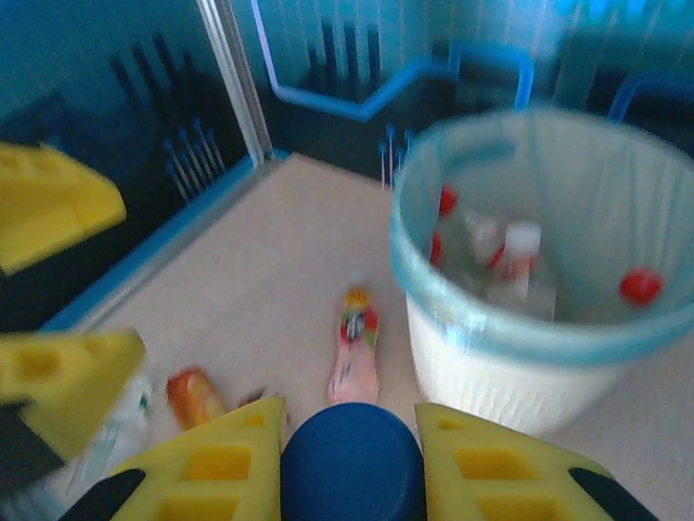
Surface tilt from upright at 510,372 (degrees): 7
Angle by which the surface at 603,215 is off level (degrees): 64
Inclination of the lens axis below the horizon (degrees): 49
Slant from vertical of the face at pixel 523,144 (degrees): 18
